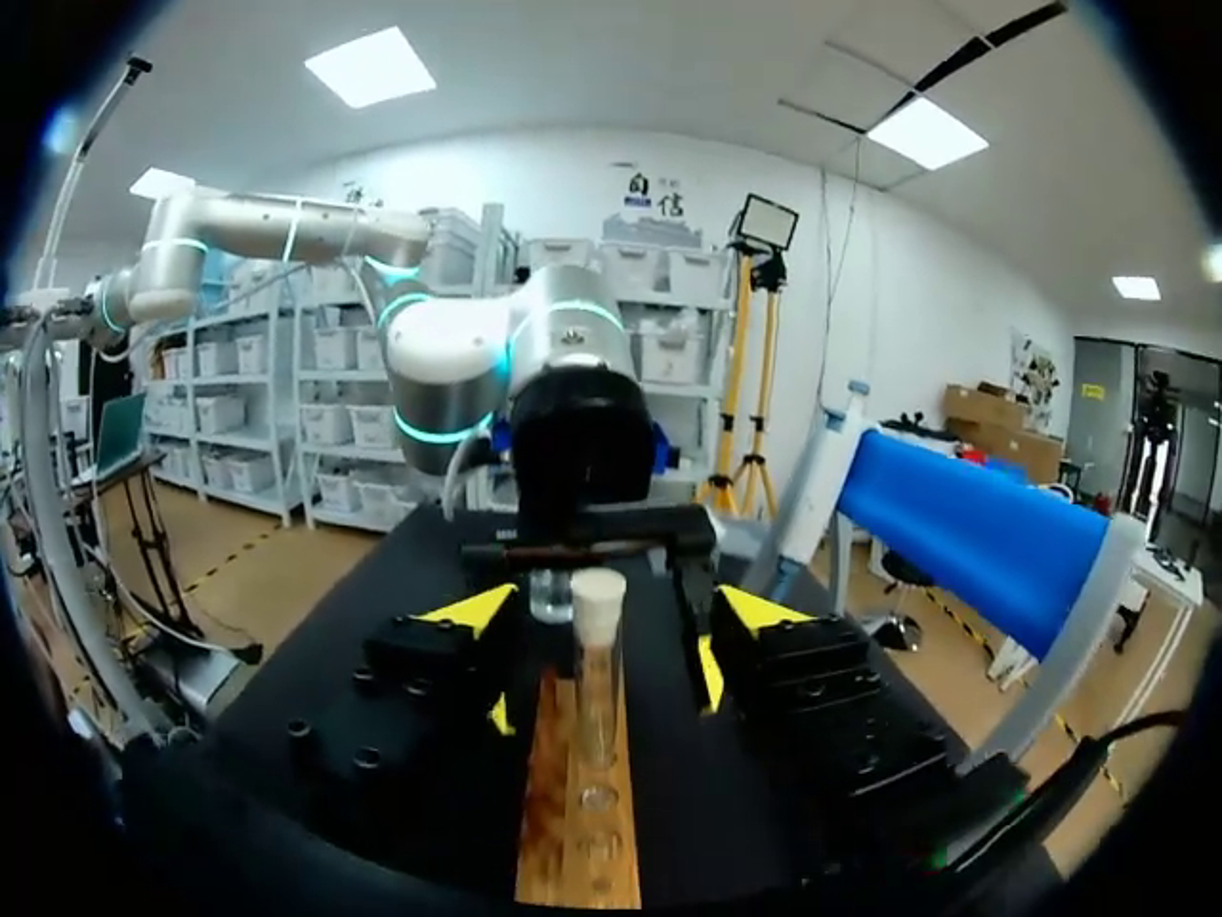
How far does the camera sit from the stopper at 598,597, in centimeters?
14.9 cm.
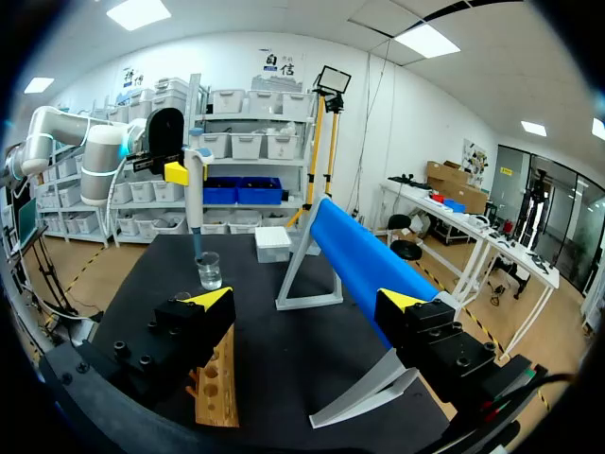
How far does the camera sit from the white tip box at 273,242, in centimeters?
60.1 cm.
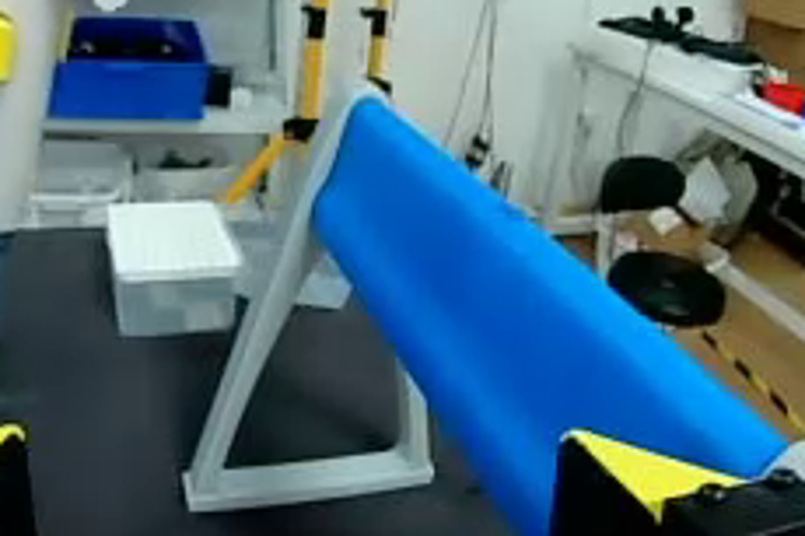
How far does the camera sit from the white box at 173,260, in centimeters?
60.1 cm.
